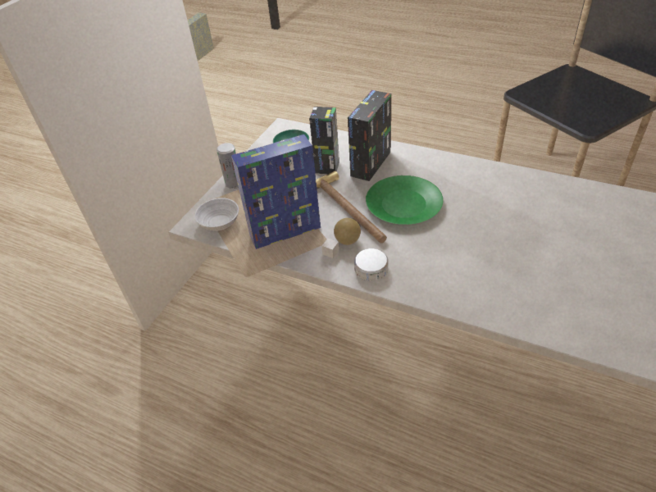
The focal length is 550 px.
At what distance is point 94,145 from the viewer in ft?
5.259

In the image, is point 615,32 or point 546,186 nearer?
point 546,186

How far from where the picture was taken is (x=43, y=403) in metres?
1.857

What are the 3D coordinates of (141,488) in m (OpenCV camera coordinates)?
(-0.556, 0.723, 1.626)

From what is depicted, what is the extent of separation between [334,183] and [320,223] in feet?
0.658

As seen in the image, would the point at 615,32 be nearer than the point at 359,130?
No

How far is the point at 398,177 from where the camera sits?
1.602 meters

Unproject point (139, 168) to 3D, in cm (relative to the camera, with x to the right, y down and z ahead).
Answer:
(-62.1, -25.6, 180.0)

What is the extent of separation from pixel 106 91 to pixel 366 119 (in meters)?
0.767

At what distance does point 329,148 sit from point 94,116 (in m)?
0.684

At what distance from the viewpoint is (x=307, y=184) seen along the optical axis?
138.0cm

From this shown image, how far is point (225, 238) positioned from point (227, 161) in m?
0.238

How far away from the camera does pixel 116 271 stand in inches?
71.73

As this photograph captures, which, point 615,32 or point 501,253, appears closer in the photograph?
point 501,253

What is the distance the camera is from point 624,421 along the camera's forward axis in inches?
65.78

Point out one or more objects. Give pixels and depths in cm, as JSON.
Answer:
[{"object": "hammer", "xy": [348, 206], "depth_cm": 151.7}, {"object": "block", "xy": [330, 248], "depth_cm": 139.3}, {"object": "box", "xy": [278, 190], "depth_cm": 135.6}]

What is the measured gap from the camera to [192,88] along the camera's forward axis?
1938 mm

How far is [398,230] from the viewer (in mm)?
1470
